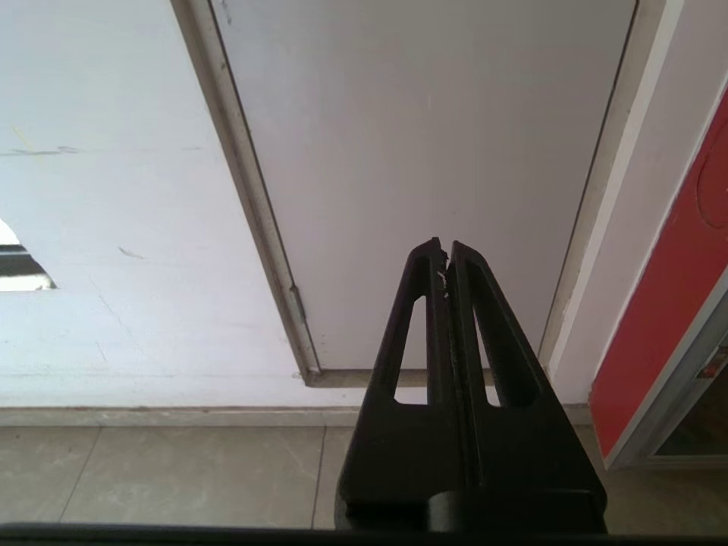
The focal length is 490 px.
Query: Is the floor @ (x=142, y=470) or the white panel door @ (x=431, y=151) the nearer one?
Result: The white panel door
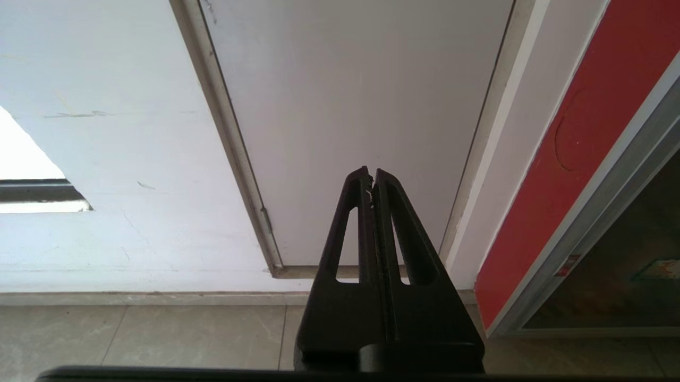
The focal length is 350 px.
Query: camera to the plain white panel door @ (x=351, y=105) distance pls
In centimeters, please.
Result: 69.2 centimetres
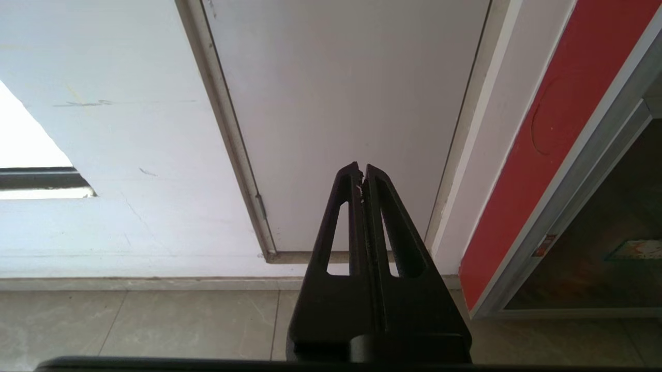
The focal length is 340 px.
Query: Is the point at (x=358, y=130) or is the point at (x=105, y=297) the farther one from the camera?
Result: The point at (x=105, y=297)
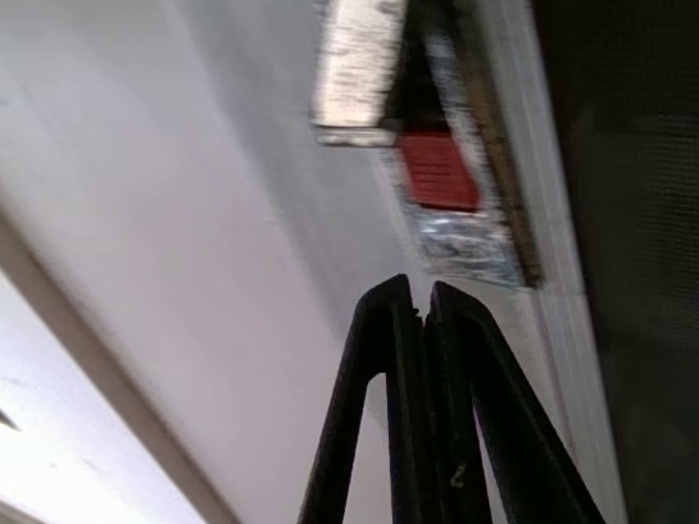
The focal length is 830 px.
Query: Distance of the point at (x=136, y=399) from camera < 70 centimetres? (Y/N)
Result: N
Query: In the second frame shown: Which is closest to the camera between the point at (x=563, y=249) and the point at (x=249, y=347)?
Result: The point at (x=563, y=249)
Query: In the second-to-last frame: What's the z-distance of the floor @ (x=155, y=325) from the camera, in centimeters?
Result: 120.7 centimetres
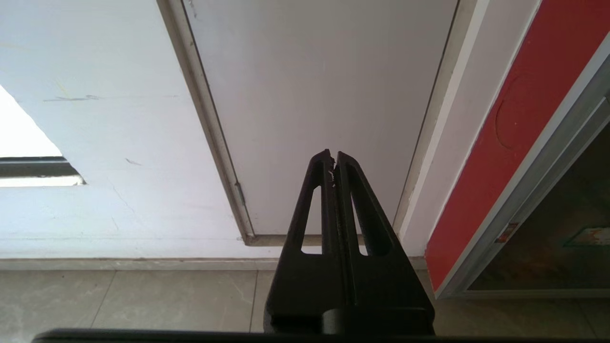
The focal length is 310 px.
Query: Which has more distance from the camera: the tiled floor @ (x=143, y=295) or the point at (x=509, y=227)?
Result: The tiled floor @ (x=143, y=295)
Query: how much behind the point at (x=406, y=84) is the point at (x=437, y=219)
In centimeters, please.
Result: 30.3 centimetres
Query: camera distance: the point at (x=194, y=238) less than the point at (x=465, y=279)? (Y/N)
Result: N
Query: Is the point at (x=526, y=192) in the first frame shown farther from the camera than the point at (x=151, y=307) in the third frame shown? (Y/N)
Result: N
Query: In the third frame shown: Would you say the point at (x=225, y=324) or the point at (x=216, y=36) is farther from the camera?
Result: The point at (x=225, y=324)
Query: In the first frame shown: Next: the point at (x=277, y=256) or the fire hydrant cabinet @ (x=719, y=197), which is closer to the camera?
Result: The fire hydrant cabinet @ (x=719, y=197)
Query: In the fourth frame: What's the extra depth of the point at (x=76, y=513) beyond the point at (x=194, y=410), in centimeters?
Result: 70.2 centimetres
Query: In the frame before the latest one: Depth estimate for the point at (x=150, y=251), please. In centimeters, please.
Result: 73.6 centimetres
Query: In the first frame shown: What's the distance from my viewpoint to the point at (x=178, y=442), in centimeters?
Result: 130.0 centimetres
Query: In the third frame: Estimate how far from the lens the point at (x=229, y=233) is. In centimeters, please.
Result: 103.9 centimetres
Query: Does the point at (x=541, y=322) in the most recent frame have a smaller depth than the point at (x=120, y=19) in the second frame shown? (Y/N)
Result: N
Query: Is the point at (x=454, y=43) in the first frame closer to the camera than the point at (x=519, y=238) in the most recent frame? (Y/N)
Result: Y
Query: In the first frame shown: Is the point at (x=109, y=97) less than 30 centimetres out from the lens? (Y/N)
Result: N
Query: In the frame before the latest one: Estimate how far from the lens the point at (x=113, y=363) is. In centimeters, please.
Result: 98.7 centimetres
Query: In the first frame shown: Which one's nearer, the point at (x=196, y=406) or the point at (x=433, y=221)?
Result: The point at (x=433, y=221)
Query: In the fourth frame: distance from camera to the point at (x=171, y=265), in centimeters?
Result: 73.1 centimetres
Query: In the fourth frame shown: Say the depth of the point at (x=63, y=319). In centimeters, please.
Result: 92.7 centimetres
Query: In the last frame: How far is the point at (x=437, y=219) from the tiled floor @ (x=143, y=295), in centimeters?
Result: 113.2 centimetres
